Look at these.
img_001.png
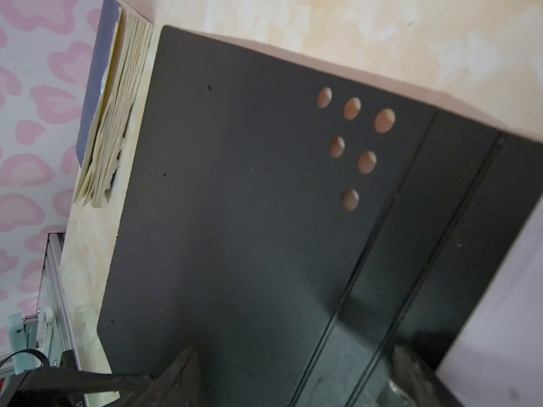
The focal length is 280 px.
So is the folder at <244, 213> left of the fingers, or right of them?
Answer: I'm going with left.
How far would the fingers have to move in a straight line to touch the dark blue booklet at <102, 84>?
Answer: The dark blue booklet at <102, 84> is 27.8 centimeters away.
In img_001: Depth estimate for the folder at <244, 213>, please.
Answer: 14.6 centimeters from the camera.
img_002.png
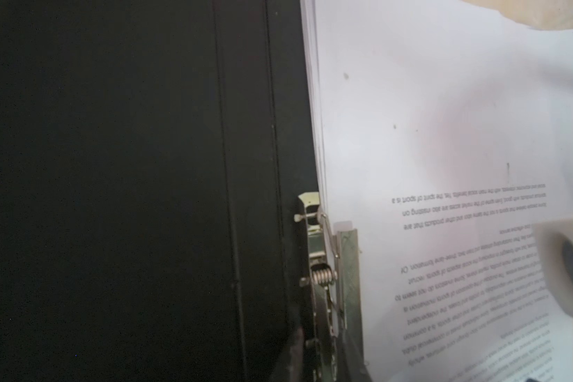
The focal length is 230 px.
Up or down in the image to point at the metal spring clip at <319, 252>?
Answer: It's up.
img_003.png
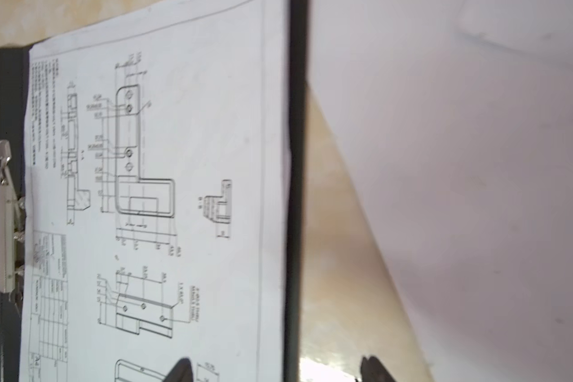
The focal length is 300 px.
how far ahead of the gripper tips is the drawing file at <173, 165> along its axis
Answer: The drawing file at <173, 165> is 9.8 centimeters ahead.
